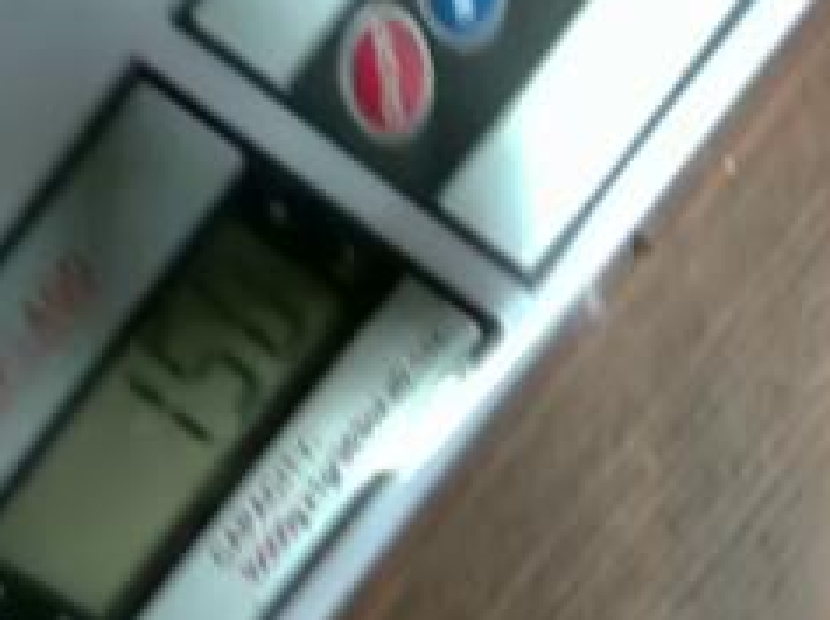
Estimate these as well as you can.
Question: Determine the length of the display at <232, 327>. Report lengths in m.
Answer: 0.050 metres

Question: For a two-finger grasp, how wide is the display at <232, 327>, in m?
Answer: 0.020 metres

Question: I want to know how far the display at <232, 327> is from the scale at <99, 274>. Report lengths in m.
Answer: 0.017 metres

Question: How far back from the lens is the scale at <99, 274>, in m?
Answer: 0.134 metres

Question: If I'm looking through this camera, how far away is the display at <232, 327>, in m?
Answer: 0.138 metres

